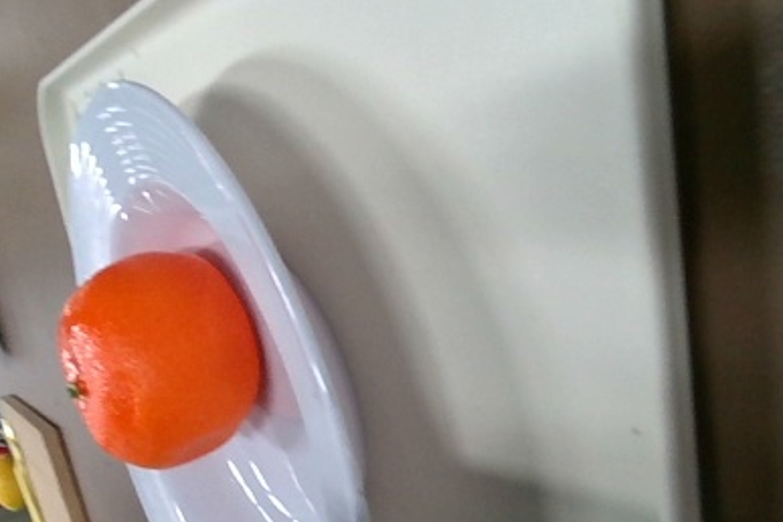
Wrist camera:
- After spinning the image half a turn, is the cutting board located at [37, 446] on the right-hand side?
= yes
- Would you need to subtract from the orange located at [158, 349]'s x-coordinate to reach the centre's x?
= no
